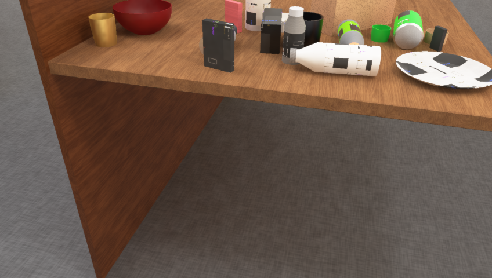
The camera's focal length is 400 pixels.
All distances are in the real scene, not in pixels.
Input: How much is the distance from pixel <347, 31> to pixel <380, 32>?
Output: 12.8cm
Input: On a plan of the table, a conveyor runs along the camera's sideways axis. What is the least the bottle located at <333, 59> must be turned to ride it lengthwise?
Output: 8 degrees
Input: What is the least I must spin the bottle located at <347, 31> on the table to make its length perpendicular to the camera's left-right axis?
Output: 7 degrees
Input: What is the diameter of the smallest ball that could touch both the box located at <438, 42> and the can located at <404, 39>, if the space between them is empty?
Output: 2.4cm
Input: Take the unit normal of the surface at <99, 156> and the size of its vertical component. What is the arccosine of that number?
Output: 90 degrees
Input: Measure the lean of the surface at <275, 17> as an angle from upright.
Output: 90 degrees
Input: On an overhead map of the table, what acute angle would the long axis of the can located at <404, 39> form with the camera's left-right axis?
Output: 72 degrees
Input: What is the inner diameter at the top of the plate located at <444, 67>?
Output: 18.8cm
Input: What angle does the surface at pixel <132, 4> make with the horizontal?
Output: 83 degrees
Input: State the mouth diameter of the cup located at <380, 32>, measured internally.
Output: 4.3cm
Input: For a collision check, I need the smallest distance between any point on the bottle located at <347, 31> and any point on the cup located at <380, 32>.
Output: 3.7cm
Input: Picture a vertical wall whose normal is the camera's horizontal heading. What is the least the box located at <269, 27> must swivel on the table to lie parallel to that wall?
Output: 85 degrees
